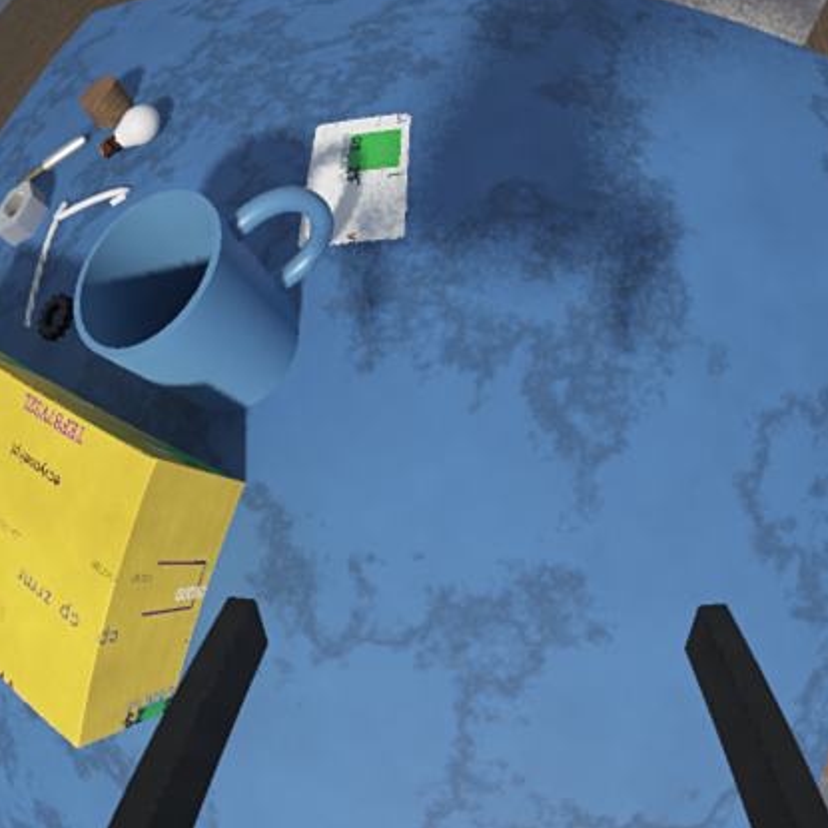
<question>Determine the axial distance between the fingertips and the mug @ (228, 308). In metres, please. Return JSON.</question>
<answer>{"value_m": 0.09}</answer>
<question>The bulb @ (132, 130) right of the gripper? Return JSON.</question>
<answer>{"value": false}</answer>
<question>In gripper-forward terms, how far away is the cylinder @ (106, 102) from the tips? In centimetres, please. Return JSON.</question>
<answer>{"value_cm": 24}</answer>
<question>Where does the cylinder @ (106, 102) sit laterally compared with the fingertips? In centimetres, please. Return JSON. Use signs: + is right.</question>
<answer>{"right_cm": -26}</answer>
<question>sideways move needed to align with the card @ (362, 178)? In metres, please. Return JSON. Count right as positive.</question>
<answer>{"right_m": -0.06}</answer>
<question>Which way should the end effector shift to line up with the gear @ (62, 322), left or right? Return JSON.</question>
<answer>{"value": "left"}</answer>
